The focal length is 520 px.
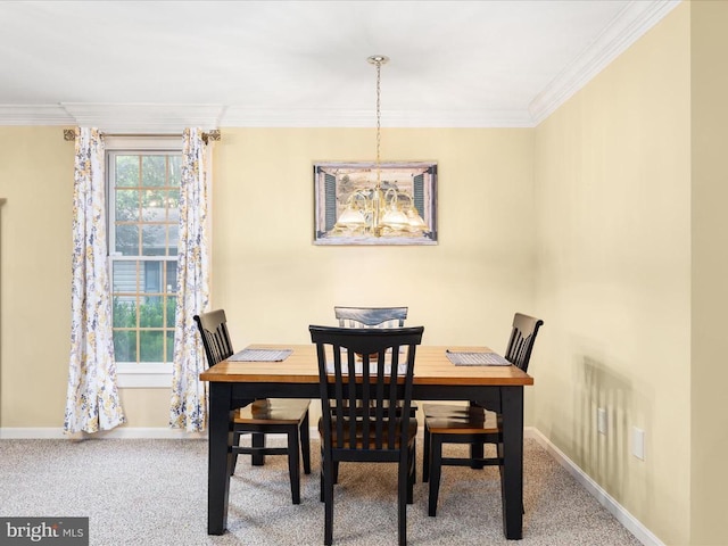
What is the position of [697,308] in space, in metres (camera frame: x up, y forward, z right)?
(-0.15, 2.16, 1.38)

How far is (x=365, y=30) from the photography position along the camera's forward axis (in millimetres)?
2770

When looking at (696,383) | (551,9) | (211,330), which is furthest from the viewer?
(211,330)

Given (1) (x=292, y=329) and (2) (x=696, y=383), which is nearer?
(2) (x=696, y=383)

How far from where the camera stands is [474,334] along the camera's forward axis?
420cm

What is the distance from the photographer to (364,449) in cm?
249

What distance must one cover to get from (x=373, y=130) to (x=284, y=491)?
108 inches

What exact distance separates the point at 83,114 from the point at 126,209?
2.58 feet

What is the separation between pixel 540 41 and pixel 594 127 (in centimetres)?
60

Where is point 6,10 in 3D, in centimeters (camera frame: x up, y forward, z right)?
(130, 260, -177)

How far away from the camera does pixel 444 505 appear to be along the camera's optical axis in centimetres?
294

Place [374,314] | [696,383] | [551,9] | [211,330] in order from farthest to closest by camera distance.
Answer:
[374,314], [211,330], [551,9], [696,383]

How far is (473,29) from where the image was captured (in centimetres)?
276

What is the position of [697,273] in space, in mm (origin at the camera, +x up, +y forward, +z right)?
(-2, 2164, 1377)

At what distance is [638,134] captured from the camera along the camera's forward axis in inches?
101

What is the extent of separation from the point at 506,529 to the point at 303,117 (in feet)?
10.5

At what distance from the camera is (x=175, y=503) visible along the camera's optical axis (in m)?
2.96

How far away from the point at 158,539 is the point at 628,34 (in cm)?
343

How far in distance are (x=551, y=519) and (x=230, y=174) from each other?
10.7 ft

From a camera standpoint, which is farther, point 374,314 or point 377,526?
point 374,314

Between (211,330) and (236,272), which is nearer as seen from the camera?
(211,330)

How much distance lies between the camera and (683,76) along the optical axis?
2213mm

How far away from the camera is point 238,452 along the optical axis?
2.71 meters
